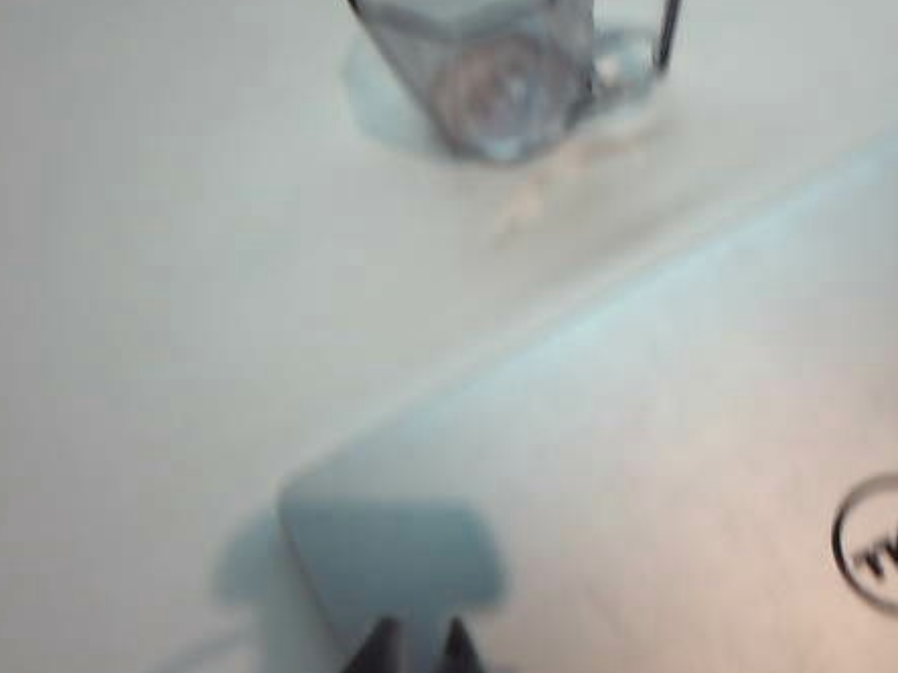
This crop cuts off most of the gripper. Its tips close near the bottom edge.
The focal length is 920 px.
[INFO] the laptop at column 799, row 505 separation from fingertips: 8.3 inches.
